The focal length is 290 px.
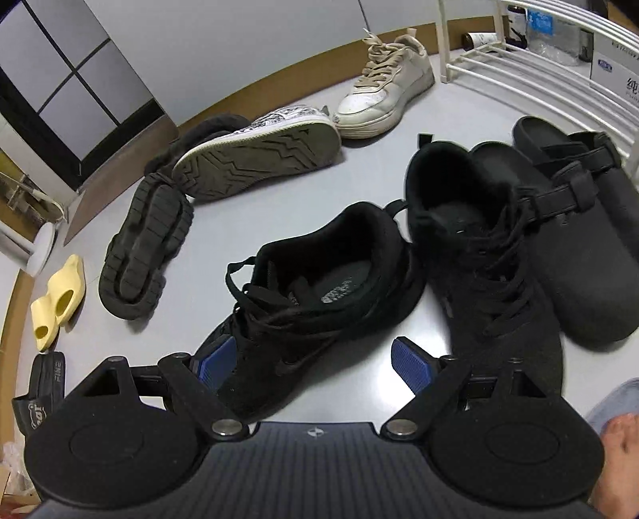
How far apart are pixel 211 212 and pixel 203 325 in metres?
0.217

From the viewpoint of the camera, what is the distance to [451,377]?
75 mm

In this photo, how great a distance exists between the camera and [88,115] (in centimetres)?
79.5

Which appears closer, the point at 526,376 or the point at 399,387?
the point at 526,376

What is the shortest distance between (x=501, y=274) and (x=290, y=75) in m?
0.585

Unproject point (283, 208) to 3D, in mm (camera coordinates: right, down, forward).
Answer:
(-47, -92, 431)

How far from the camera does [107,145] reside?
92.2cm

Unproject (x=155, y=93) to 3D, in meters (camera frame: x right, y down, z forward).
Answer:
(-0.337, -0.372, 0.474)

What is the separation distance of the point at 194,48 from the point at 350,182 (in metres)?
0.427

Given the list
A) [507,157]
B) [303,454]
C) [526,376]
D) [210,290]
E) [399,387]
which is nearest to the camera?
[303,454]

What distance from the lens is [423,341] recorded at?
266mm

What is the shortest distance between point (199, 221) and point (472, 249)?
1.455 ft

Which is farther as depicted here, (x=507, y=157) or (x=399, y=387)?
(x=507, y=157)

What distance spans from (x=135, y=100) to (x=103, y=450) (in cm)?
124.6

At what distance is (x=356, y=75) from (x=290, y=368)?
644 millimetres

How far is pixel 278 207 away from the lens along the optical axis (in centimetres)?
43.4

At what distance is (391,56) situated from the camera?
394 mm

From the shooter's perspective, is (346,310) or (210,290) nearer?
(346,310)

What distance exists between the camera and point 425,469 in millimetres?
42

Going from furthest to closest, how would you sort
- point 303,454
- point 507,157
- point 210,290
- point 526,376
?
point 210,290 > point 507,157 > point 526,376 > point 303,454

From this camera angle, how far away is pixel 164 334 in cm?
39.0

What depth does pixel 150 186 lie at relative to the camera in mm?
428

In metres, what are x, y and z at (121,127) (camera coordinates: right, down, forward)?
(-0.774, -0.571, 0.897)
